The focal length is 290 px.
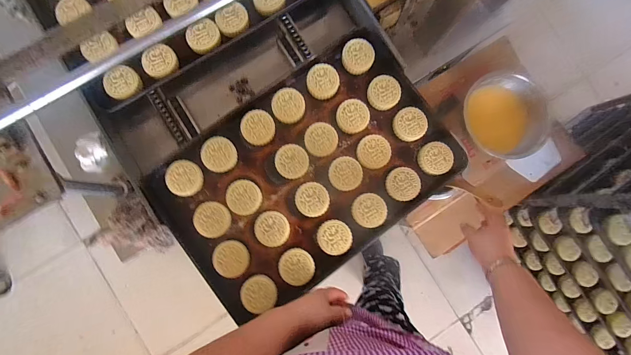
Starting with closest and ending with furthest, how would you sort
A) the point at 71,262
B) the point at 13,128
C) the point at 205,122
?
1. the point at 13,128
2. the point at 205,122
3. the point at 71,262

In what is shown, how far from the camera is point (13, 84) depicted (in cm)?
44.0

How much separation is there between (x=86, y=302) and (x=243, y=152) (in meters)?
1.174

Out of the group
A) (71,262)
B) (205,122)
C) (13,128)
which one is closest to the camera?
(13,128)

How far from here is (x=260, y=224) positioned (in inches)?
23.54

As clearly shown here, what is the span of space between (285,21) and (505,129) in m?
0.687

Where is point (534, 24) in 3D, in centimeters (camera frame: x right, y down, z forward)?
(114.5, -80.3, 151.3)

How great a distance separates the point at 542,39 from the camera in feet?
5.027

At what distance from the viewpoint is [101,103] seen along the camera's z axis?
0.615 meters

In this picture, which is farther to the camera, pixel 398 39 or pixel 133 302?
pixel 133 302

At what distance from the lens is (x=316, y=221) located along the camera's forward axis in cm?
63.1

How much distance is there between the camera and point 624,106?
121.5 cm

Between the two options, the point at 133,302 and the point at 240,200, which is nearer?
the point at 240,200

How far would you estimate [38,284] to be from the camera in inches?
47.86

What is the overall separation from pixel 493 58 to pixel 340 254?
740 millimetres

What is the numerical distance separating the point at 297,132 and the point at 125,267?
1.091 metres

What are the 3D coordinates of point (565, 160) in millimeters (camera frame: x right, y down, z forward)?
(743, -52, 859)

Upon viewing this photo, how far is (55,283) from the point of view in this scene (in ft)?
4.026

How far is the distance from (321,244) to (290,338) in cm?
20.8

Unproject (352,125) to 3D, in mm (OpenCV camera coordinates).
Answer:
(80, -114, 629)

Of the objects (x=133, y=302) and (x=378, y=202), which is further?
(x=133, y=302)

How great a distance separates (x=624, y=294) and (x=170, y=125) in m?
1.262

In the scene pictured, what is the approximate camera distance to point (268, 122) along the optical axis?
2.039 feet
